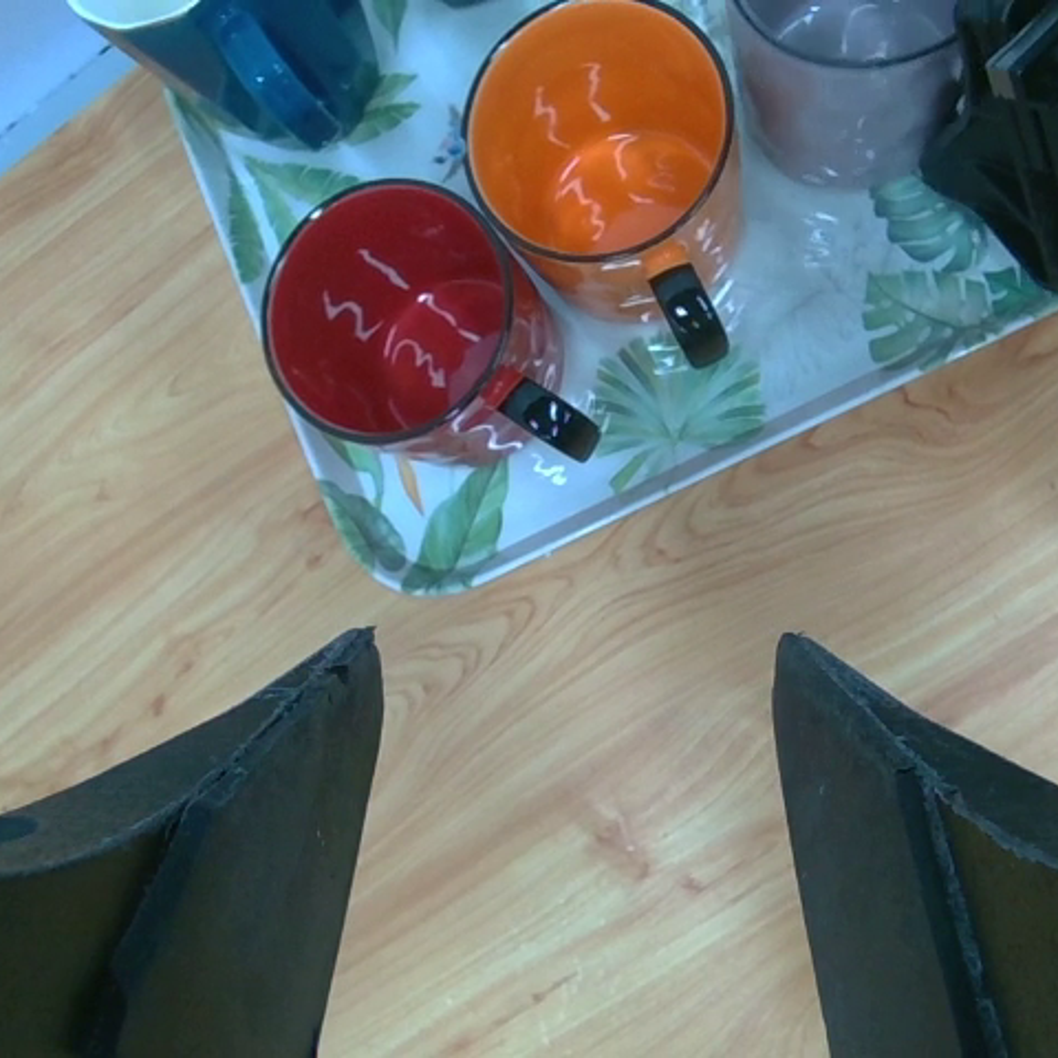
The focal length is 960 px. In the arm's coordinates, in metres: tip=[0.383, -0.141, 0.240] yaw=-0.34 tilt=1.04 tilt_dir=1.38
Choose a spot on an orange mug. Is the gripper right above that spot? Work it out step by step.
Orange mug: pixel (602, 100)
Spot straight below the gripper: (712, 659)
Gap right in the image ≈ -0.032 m
Gap up in the image ≈ 0.200 m
Image right, in the arm's axes = (cos(yaw), sin(yaw)) = (cos(-0.34), sin(-0.34)) = (0.943, -0.333)
Image up, in the arm's axes = (-sin(yaw), cos(yaw)) = (0.333, 0.943)
Move = gap right × image right + gap up × image up = -0.032 × (0.943, -0.333) + 0.200 × (0.333, 0.943) = (0.036, 0.199) m
Goal = tip + move = (0.383, -0.141) + (0.036, 0.199) = (0.419, 0.058) m
Distance to move = √(0.036² + 0.199²) = 0.202 m
Lined up (within 0.02 m)? 0.202 ≥ 0.02, so no
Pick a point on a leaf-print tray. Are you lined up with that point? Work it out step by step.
Leaf-print tray: pixel (880, 285)
Spot straight below the gripper: (712, 659)
Gap right in the image ≈ 0.065 m
Gap up in the image ≈ 0.142 m
Image right, in the arm's axes = (cos(yaw), sin(yaw)) = (cos(-0.34), sin(-0.34)) = (0.943, -0.333)
Image up, in the arm's axes = (-sin(yaw), cos(yaw)) = (0.333, 0.943)
Move = gap right × image right + gap up × image up = 0.065 × (0.943, -0.333) + 0.142 × (0.333, 0.943) = (0.109, 0.112) m
Goal = tip + move = (0.383, -0.141) + (0.109, 0.112) = (0.492, -0.029) m
Distance to move = √(0.109² + 0.112²) = 0.156 m
Lined up (within 0.02 m)? 0.156 ≥ 0.02, so no
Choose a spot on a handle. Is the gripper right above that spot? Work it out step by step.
Handle: pixel (516, 395)
Spot straight below the gripper: (712, 659)
Gap right in the image ≈ -0.054 m
Gap up in the image ≈ 0.083 m
Image right, in the arm's axes = (cos(yaw), sin(yaw)) = (cos(-0.34), sin(-0.34)) = (0.943, -0.333)
Image up, in the arm's axes = (-sin(yaw), cos(yaw)) = (0.333, 0.943)
Move = gap right × image right + gap up × image up = -0.054 × (0.943, -0.333) + 0.083 × (0.333, 0.943) = (-0.023, 0.096) m
Goal = tip + move = (0.383, -0.141) + (-0.023, 0.096) = (0.360, -0.045) m
Distance to move = √((-0.023)² + 0.096²) = 0.099 m
Lined up (within 0.02 m)? 0.099 ≥ 0.02, so no
